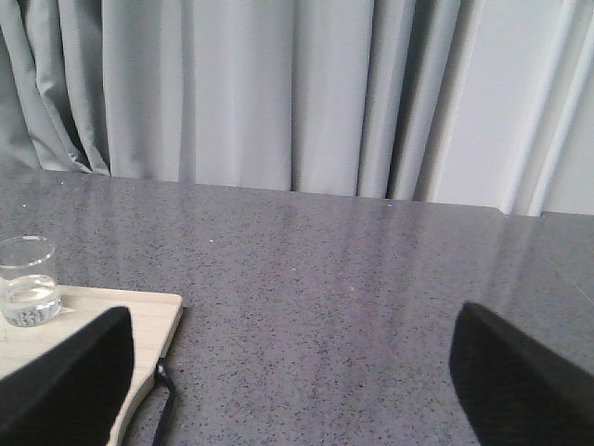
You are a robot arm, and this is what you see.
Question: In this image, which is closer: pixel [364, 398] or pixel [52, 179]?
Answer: pixel [364, 398]

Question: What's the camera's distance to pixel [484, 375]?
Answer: 91 mm

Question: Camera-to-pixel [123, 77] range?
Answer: 679 mm

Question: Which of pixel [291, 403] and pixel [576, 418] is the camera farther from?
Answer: pixel [291, 403]

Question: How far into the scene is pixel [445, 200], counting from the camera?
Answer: 772 mm

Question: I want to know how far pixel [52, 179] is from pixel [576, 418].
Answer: 772 mm

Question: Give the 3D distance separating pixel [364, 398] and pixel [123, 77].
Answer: 563 mm

